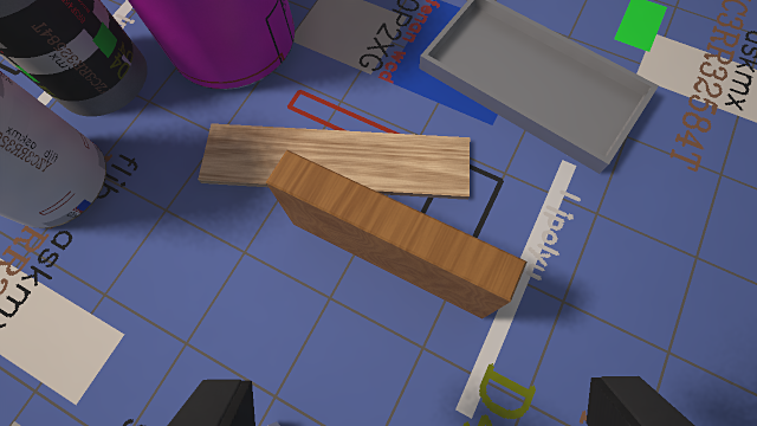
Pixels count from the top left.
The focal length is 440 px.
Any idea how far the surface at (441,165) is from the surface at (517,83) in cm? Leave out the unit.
6.7
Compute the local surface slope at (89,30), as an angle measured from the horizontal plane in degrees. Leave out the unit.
90
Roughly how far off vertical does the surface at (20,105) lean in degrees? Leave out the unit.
0
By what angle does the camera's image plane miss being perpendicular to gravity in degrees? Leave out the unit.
20
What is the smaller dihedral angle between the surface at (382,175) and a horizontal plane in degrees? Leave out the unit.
0
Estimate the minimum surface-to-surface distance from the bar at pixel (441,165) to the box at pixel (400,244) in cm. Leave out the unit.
0.5
